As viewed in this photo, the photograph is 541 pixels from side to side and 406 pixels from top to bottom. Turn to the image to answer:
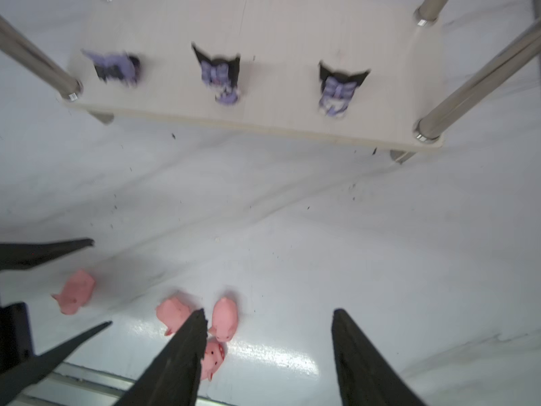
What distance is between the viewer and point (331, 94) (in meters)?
0.235

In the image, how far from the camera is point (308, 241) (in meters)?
0.314

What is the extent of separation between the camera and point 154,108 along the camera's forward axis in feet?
0.934

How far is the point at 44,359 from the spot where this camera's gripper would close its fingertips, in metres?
0.205

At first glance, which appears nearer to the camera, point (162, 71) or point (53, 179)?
point (162, 71)

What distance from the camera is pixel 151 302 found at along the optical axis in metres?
0.307

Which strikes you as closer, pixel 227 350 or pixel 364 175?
pixel 227 350

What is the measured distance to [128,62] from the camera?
0.257 m

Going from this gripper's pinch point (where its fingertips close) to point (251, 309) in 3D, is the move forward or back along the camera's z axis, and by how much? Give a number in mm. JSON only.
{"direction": "forward", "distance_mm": 205}

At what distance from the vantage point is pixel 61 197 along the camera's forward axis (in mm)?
336

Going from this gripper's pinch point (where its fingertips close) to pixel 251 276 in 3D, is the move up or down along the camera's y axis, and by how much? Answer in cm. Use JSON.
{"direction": "down", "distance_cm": 4.6}

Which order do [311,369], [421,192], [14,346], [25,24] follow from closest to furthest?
[14,346] < [311,369] < [421,192] < [25,24]

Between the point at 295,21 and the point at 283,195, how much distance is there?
0.224 m

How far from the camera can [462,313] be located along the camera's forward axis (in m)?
0.293

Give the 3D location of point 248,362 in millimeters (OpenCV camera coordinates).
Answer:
(-28, 184, 291)

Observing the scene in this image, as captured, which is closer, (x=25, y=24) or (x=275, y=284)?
(x=275, y=284)

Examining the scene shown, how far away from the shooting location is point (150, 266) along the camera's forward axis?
31.5cm

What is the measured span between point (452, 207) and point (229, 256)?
313 mm

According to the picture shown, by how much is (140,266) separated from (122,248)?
1.47 inches

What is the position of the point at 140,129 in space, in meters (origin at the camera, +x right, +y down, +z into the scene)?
(-0.205, -0.109, 0.351)

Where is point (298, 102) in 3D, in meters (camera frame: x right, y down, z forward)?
(0.034, -0.119, 0.279)

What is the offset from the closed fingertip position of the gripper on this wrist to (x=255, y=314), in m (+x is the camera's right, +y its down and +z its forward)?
(-0.017, 0.088, 0.203)

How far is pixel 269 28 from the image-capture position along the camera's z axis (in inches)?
11.81

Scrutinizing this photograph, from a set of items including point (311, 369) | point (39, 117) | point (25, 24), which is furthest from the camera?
point (25, 24)

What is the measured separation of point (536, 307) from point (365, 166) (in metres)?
0.260

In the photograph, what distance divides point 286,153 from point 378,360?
0.291 m

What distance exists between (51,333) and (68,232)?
0.122m
